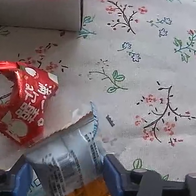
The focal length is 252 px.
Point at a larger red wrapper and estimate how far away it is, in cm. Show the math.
Position in the image: (23, 114)
Edge pixels: (7, 137), (31, 65)
Size in pixels = sqrt((31 - 7)^2 + (137 - 65)^2) = 76 px
True size ≈ 5.6 cm
Distance = focal length * true size / size in pixels = 252 * 5.6 / 76 = 18.6 cm
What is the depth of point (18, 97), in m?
0.166
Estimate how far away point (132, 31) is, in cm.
23.4
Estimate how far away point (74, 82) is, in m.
0.212
